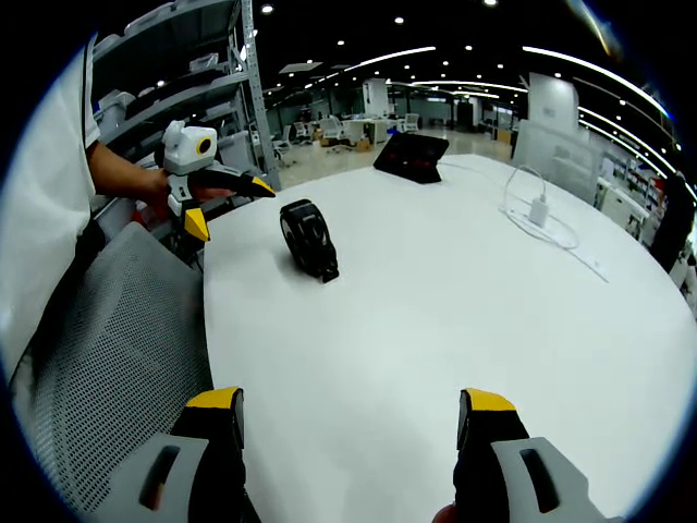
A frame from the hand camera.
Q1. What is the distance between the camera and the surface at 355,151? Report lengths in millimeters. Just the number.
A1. 3592

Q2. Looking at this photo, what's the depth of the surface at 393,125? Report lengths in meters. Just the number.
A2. 3.735

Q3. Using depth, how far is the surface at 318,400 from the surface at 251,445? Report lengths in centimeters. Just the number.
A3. 7.3

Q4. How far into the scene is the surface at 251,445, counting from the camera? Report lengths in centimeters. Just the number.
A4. 14.0

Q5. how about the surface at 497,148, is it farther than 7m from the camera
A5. nope

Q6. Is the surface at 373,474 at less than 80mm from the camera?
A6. nope

